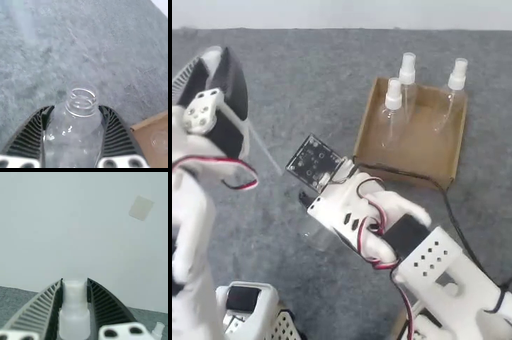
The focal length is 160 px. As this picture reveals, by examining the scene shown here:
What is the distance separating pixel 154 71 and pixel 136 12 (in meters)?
0.168

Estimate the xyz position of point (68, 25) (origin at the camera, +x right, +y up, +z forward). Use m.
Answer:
(-0.033, 0.126, 0.338)

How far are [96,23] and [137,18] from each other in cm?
11.3

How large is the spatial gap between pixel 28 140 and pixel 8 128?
0.556 feet

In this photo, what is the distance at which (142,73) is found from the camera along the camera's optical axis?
327 millimetres

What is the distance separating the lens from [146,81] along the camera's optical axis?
1.056ft

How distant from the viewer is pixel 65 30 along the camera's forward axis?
0.330 m

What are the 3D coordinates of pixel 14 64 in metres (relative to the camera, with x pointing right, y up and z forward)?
(-0.122, 0.034, 0.276)

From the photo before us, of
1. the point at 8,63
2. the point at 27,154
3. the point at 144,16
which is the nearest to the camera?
the point at 27,154

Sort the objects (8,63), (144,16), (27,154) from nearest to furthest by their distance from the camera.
(27,154), (8,63), (144,16)

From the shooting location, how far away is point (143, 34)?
37.4 centimetres

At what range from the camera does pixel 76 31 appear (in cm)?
33.5

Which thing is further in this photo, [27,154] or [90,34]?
[90,34]

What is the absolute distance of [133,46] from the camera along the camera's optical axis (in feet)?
1.156

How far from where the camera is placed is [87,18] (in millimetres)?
357

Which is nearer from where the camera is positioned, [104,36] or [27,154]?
[27,154]

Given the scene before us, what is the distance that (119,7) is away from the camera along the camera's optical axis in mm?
391

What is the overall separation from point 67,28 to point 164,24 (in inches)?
10.02

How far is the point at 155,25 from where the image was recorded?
15.69 inches

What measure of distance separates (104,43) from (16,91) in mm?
198

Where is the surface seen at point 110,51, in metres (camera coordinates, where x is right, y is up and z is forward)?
(0.056, 0.068, 0.332)

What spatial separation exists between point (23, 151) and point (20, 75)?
0.208 meters

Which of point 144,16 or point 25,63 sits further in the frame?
point 144,16
